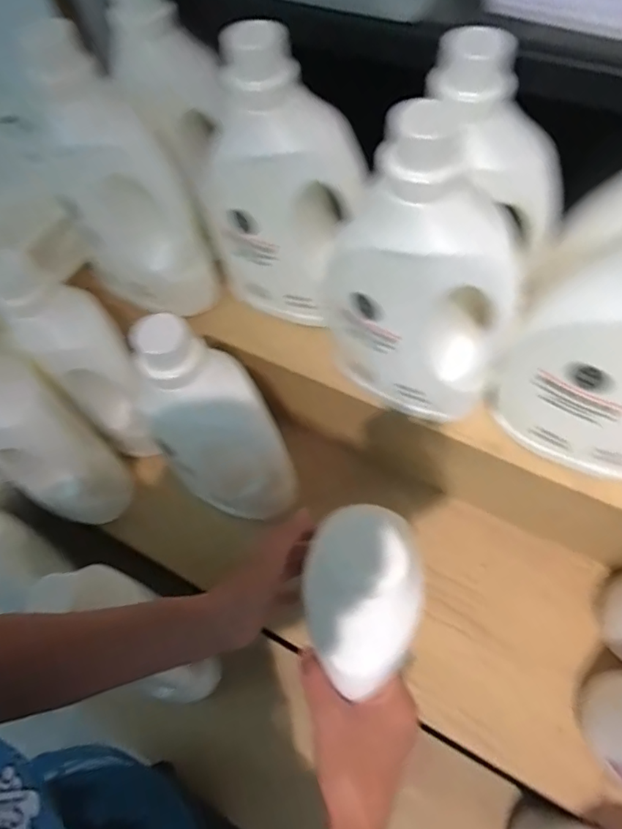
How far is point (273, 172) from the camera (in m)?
0.522
